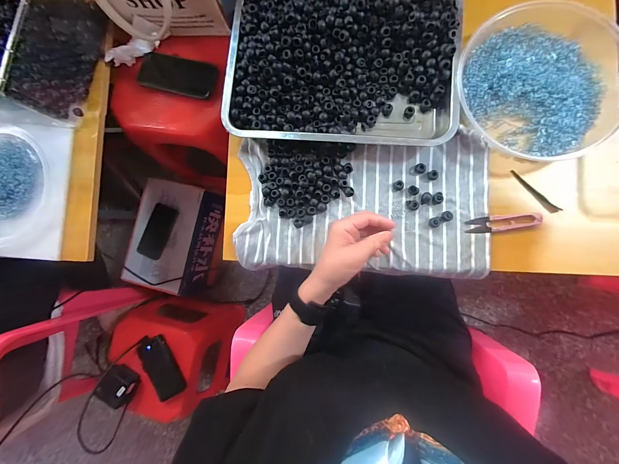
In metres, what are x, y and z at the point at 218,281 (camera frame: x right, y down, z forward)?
(-0.322, 0.178, 0.971)

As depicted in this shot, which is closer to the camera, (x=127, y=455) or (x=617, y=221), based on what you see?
(x=617, y=221)

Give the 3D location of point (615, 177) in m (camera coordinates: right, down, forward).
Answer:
(0.445, -0.080, 0.396)

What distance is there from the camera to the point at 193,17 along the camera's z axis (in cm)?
52.9

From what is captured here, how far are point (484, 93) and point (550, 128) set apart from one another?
4.14 inches

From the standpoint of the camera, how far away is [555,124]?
15.45 inches

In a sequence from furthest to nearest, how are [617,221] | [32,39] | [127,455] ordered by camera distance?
[127,455] > [32,39] > [617,221]

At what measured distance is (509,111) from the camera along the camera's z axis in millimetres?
407

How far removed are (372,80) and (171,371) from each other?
0.788 m

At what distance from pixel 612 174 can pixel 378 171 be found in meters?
0.334

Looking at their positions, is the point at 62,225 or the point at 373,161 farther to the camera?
the point at 62,225

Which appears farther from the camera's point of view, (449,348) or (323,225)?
(449,348)

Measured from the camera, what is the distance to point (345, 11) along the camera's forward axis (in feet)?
1.315

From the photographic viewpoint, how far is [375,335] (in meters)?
0.480

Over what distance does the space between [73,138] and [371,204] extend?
1.913 feet

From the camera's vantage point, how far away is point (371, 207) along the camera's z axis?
427 mm

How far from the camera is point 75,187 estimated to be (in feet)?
1.776

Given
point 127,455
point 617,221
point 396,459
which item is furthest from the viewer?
point 127,455

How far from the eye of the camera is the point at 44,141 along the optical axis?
1.759ft

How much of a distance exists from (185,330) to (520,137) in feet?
2.840

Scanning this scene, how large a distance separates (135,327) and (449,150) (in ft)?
2.800

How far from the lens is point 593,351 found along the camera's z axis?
863mm

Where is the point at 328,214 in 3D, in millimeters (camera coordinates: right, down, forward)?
(30, -28, 432)
